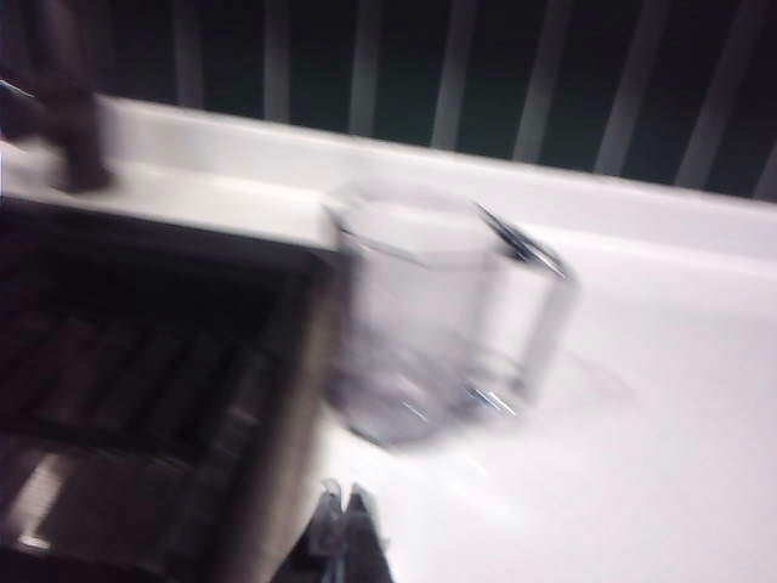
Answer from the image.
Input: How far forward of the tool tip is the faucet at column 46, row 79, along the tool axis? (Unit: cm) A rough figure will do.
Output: 34
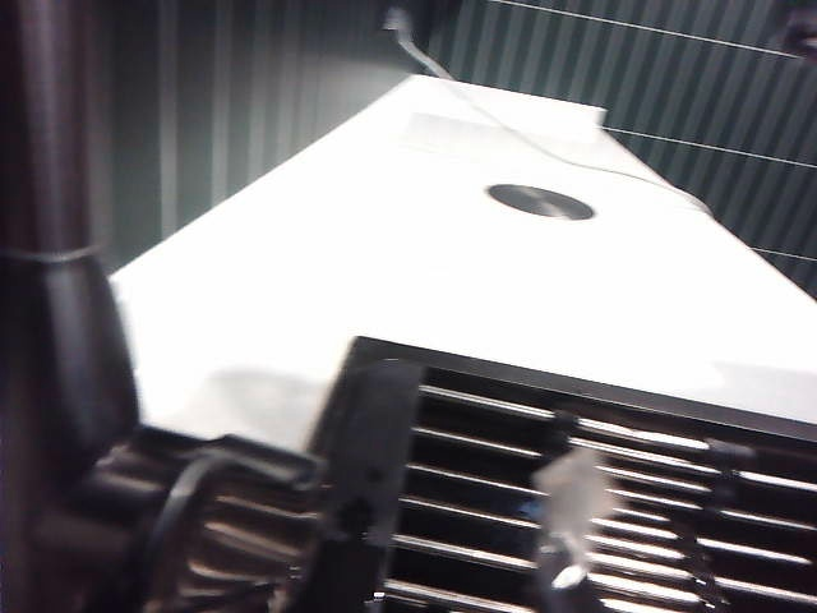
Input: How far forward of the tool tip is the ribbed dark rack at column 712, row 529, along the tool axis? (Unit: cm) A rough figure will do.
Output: 20
